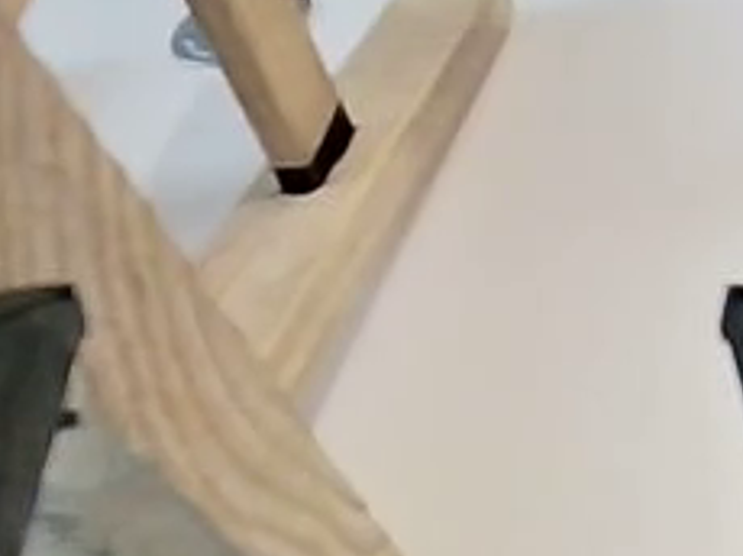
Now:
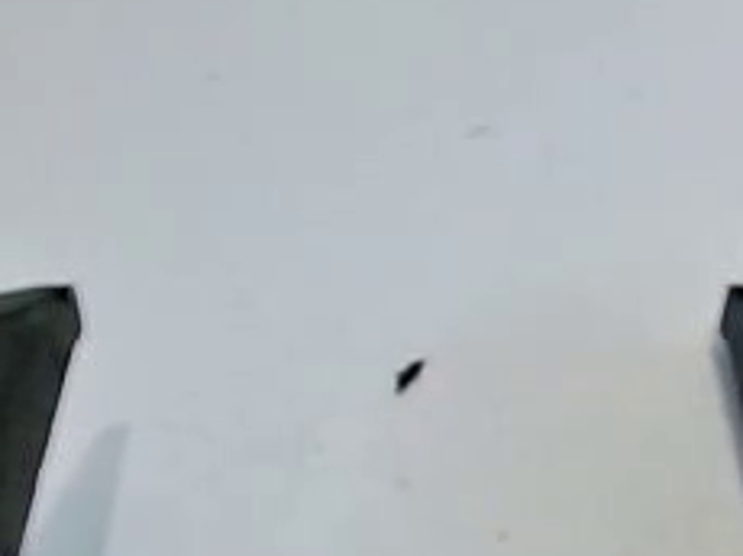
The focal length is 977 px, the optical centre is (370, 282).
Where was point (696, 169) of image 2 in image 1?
out of view
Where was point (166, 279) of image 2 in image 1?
[538, 520]
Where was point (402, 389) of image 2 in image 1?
out of view
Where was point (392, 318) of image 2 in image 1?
out of view
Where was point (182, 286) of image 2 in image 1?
[549, 527]
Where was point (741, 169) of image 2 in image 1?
out of view
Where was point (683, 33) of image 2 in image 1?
out of view
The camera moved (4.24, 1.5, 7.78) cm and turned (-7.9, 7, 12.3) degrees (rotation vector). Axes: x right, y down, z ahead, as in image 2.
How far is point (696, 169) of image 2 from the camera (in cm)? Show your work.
In image 1: out of view, so can't triangulate
Estimated depth ~ 11.3 cm
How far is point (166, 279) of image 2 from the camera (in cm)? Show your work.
In image 1: (538, 520)
Lens distortion: small
With the camera's turn undone = (538, 520) rotated by (7.9, -7, -12.3) degrees = (446, 352)
Shift in x = 446 - 166 = 280 px
Pixels from centre = 446 - 370 = 76 px
Depth = (focal length * move right - pixels from centre * move ahead) / shift = (977 * 4.24 - 76 * 7.78) / 280 = (4142.48 - 591.28) / 280 = 3551.2 / 280 = 12.7 cm
